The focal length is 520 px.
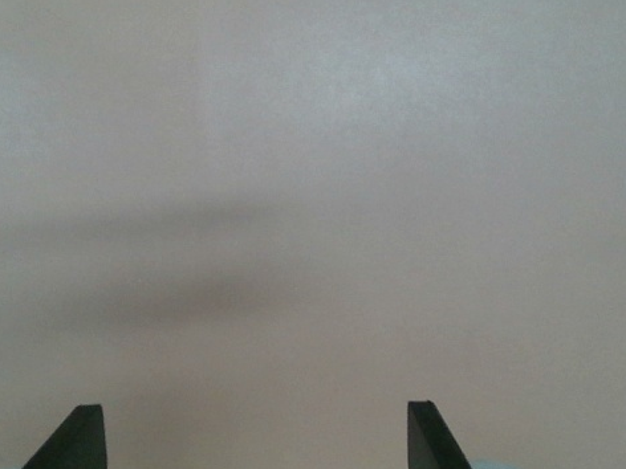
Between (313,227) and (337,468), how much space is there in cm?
31.8

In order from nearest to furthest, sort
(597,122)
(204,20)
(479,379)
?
(204,20) < (597,122) < (479,379)

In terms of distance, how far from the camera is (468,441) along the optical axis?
66.6cm

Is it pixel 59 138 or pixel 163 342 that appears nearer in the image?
pixel 59 138

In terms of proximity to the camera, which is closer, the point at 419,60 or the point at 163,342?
the point at 419,60

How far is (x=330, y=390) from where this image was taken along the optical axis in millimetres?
647

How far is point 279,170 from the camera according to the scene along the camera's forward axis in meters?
0.591

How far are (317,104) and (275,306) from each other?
0.245m

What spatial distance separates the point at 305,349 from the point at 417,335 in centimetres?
13.7

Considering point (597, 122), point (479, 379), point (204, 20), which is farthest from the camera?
point (479, 379)

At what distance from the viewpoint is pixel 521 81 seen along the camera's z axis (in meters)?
0.583

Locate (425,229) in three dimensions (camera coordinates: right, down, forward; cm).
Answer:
(13.2, -0.6, 61.2)

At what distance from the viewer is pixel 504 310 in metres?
0.634

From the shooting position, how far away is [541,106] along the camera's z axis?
0.589 meters

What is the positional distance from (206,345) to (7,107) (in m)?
0.361

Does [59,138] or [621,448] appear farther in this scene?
[621,448]

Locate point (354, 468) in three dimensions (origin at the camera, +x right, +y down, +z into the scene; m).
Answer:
(0.053, 0.302, 0.669)

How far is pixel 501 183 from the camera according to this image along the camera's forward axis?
23.79 inches

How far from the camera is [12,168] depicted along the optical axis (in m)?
0.579

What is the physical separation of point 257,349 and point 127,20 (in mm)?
410

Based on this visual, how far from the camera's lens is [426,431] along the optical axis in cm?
13.2

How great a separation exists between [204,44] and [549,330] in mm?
533

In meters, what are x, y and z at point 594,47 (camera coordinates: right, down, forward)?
(0.315, -0.210, 0.578)
